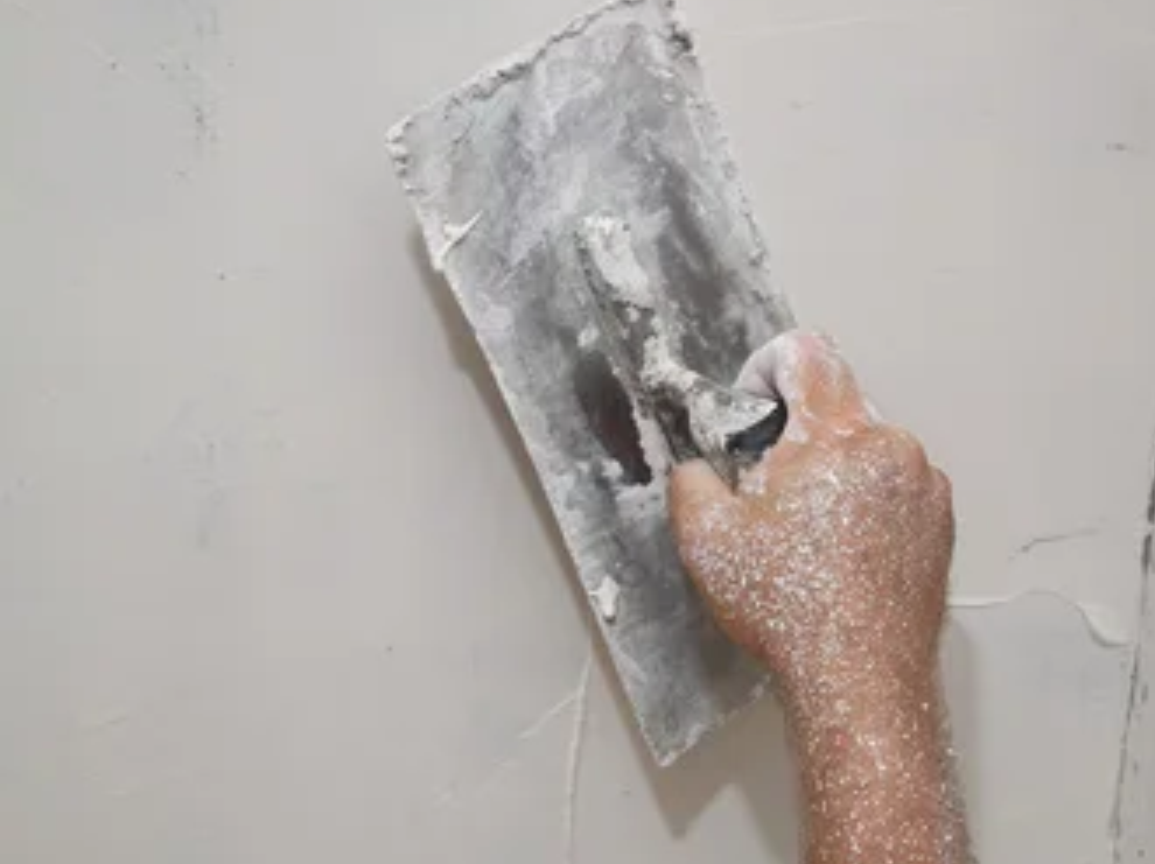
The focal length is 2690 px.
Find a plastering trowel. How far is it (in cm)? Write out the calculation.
Position in the image: (614, 313)
Edges: (558, 33), (691, 739)
Size in the image = √((691 − 558)² + (739 − 33)²) = 718 px
Real size ≈ 26.0 cm
Depth = focal length × real size ÷ size in the image = 2690 × 26.0 ÷ 718 = 97.4 cm
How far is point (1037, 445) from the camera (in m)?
1.050
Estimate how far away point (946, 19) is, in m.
0.996
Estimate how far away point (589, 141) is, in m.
0.969
